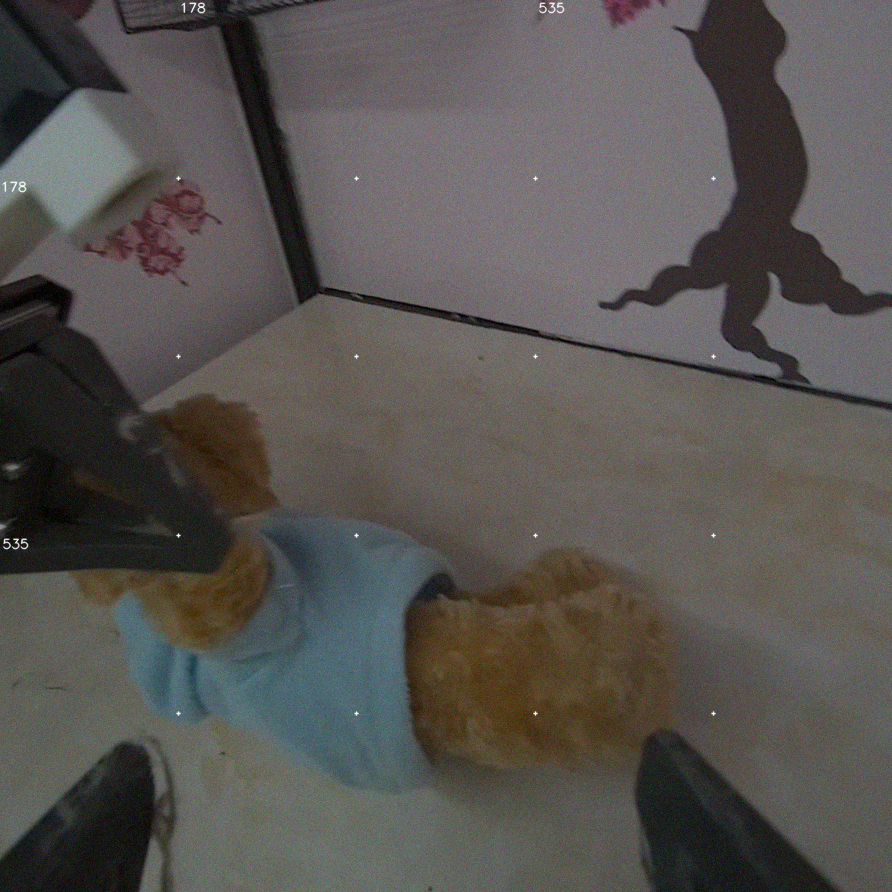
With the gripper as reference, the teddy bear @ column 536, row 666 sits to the right.
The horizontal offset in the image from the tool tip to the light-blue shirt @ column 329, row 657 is 0.9 inches left.
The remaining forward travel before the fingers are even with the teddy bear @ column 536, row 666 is 4.3 inches.
